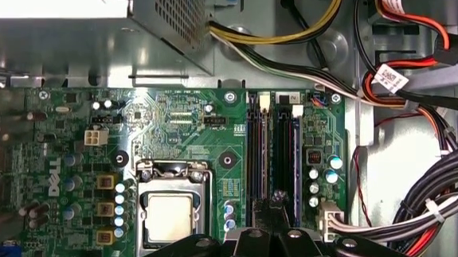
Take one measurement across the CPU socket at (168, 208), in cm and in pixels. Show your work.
Actual span ≈ 5.0 cm
Opposite edges: (137, 208), (211, 208)
Span in the image = 211 - 137 = 74 px
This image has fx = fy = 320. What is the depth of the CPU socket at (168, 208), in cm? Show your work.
Distance = focal length × actual span / span in the image = 320 × 5.0 / 74 = 21.6 cm
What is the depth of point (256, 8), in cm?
23.5
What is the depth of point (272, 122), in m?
0.213
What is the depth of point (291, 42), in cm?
20.0
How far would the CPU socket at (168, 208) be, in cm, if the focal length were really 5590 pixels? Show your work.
Distance = focal length × actual span / span in the image = 5590 × 5.0 / 74 = 377.7 cm
